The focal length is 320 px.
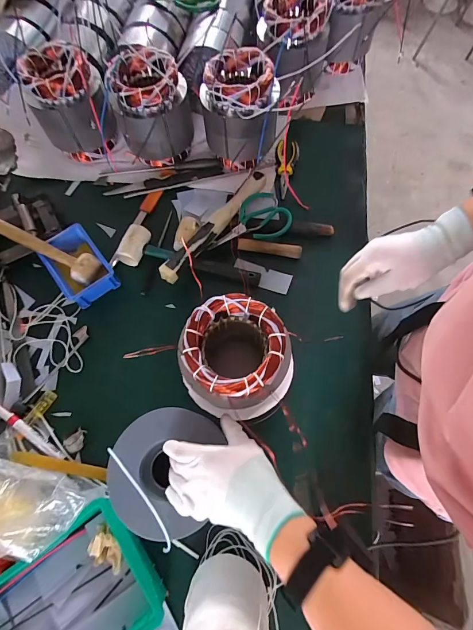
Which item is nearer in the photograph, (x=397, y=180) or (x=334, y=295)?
(x=334, y=295)

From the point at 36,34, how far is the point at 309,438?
1.084 meters

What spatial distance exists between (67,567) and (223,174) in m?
0.767

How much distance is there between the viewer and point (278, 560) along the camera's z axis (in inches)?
12.29

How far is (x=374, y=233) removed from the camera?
154.4 centimetres

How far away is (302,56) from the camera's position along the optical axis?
0.688m

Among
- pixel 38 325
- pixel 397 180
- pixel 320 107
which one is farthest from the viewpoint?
pixel 397 180

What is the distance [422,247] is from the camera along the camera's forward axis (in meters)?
0.369

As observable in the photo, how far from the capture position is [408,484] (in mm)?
433

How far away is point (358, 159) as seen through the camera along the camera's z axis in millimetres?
755

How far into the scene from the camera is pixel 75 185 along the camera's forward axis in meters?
0.736

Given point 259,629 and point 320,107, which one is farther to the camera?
point 320,107

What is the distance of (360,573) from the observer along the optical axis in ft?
0.951

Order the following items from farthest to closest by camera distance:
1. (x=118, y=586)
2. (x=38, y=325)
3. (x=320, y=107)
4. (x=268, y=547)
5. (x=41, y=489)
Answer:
(x=320, y=107) > (x=38, y=325) > (x=41, y=489) > (x=118, y=586) > (x=268, y=547)

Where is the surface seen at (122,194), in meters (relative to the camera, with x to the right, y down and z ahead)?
(-0.252, -0.266, 0.708)

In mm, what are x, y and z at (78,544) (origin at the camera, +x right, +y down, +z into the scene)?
(-233, 339, 472)

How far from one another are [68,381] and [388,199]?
1.658 meters

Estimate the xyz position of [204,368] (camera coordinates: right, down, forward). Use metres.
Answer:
(-0.041, 0.067, 0.405)

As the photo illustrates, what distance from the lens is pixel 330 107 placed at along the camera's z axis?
2.650 feet

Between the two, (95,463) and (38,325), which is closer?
(95,463)

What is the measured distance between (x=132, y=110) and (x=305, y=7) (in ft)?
1.513

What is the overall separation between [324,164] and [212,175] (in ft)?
0.849

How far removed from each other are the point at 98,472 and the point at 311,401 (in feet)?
1.274
